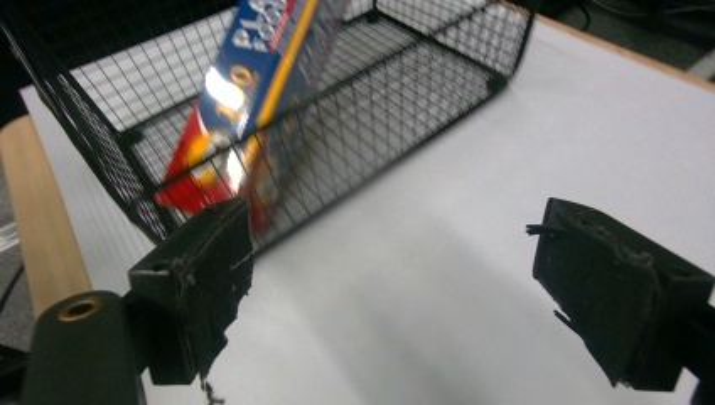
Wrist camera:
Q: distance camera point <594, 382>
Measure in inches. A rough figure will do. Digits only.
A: 8
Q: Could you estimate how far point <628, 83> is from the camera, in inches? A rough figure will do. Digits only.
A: 13
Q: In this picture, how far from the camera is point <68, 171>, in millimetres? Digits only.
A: 325
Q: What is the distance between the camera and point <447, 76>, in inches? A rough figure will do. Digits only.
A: 14
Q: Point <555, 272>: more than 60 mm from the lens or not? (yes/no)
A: yes
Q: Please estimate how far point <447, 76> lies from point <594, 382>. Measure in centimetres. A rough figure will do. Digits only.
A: 28
